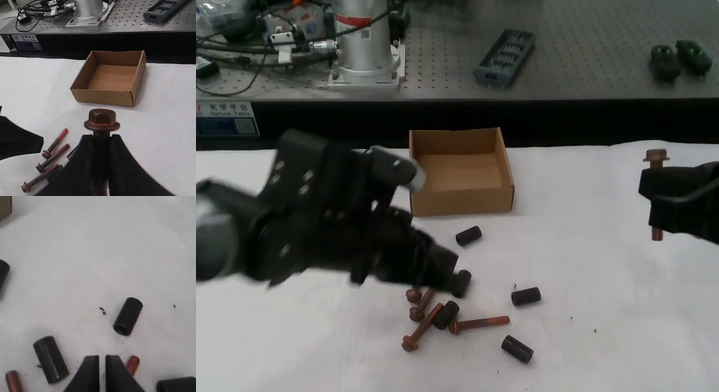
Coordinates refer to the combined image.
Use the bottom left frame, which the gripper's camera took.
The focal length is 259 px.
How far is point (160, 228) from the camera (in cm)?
32.5
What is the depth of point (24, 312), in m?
0.22
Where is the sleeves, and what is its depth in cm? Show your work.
Pixel: (128, 316)
Edges: (119, 334), (136, 298)
Span in the image = √((136 - 119)² + (334 - 298)²) = 40 px
Actual span ≈ 3.8 cm
Depth = focal length · actual span / span in the image = 259 · 3.8 / 40 = 24.6 cm
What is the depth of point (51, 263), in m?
0.26
